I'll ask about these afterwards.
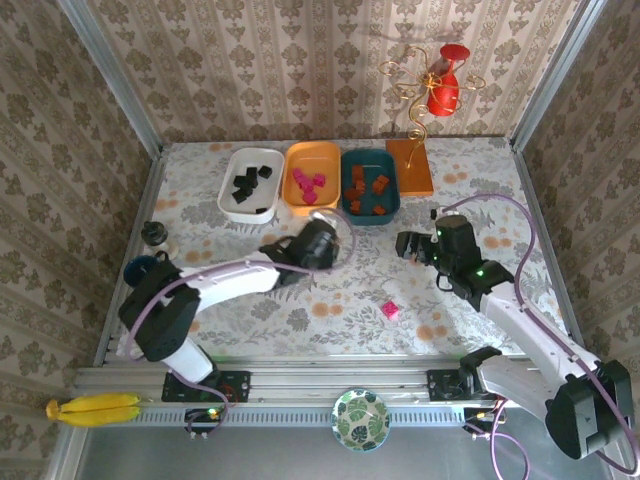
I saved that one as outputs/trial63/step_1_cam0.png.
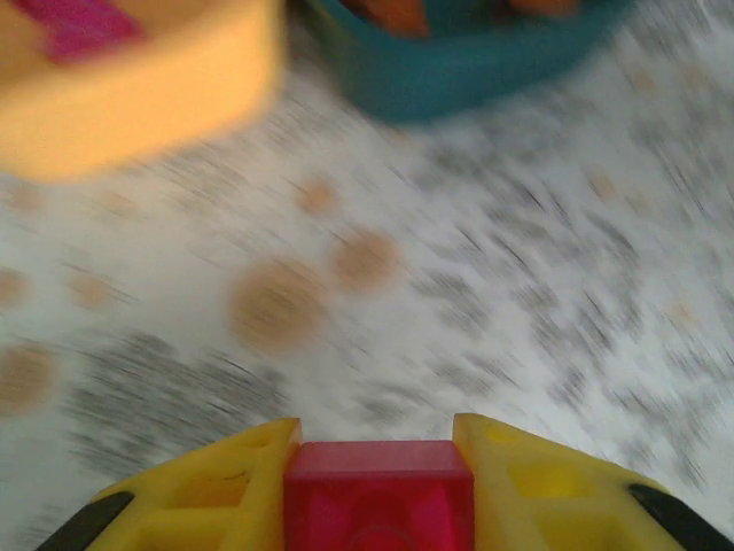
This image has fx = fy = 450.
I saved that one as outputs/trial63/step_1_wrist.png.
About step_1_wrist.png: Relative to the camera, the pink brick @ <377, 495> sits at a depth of 69 mm.
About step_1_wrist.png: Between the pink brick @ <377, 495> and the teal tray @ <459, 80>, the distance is 156 mm.
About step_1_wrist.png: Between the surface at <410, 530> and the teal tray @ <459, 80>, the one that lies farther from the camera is the teal tray @ <459, 80>.
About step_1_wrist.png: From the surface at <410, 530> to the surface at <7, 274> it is 205 mm.
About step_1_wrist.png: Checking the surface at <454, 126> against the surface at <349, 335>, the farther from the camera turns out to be the surface at <454, 126>.
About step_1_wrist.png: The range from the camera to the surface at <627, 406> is 180 mm.
